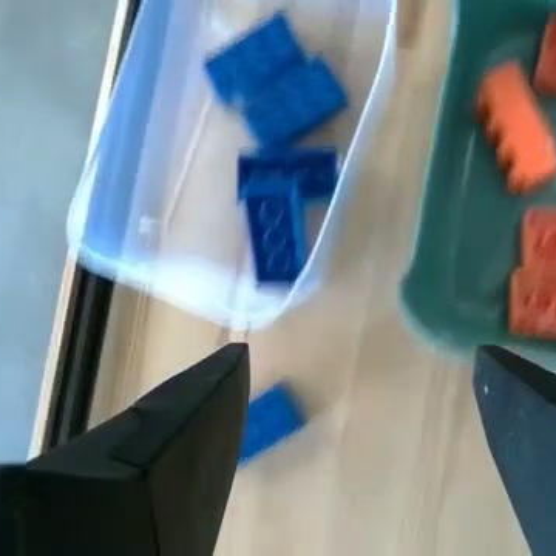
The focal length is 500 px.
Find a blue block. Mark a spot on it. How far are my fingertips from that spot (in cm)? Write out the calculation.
Where the fingertips would meet: at (373, 370), depth ≈ 11.0 cm
Blue block: at (303, 99), depth ≈ 30.3 cm
Ahead = object depth − fingertip depth = 30.3 − 11.0 = 19.3 cm
Right of the fingertips ≈ -2.4 cm
Down from the fingertips ≈ -13.0 cm
Distance = √(ahead² + right² + down²) = √(19.3² + (-2.4)² + (-13.0)²) = 23.4 cm
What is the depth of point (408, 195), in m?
0.312
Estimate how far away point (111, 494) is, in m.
0.049
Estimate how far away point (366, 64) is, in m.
0.321
